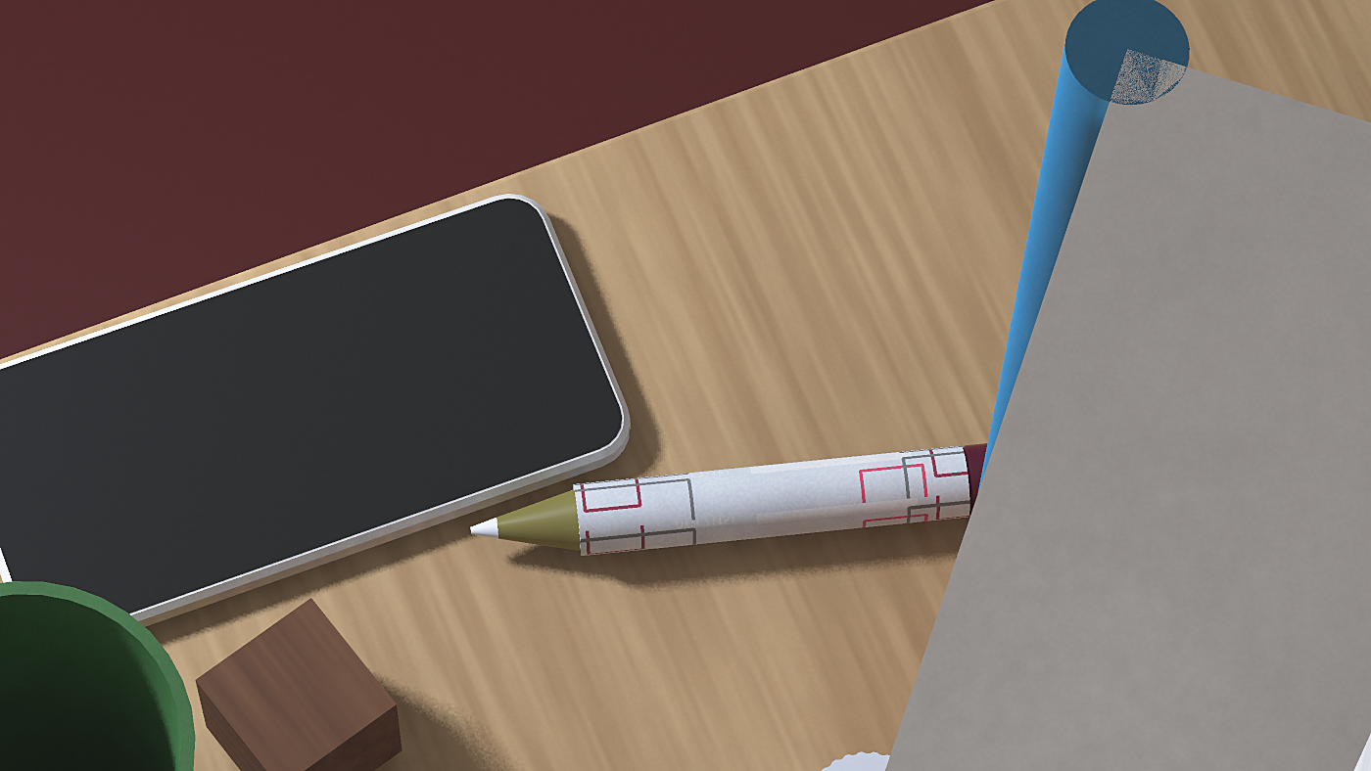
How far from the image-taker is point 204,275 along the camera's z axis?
2099mm

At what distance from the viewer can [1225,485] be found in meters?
0.66

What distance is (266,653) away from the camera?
1.11 m

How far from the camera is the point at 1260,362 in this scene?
0.66 m

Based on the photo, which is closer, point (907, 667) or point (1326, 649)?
point (1326, 649)

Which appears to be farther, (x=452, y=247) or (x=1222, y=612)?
(x=452, y=247)

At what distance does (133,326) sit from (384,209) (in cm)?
94.6

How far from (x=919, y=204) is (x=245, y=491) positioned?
183mm

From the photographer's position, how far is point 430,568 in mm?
1155

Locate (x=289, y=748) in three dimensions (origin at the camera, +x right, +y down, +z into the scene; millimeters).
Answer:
(-91, 83, 1102)

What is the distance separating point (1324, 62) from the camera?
1.21 metres

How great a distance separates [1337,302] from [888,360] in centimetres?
51.3

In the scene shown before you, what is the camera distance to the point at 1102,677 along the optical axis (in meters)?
0.64

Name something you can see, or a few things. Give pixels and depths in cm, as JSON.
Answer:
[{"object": "cube", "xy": [300, 702], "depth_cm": 110.6}, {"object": "marker", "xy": [750, 502], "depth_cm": 114.5}]

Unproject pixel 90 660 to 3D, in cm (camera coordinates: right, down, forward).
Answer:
(-13.0, 6.0, 105.3)

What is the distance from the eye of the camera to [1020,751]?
2.100ft

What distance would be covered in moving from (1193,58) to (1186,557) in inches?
22.58

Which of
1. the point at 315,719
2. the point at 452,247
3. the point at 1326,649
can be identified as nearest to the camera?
the point at 1326,649
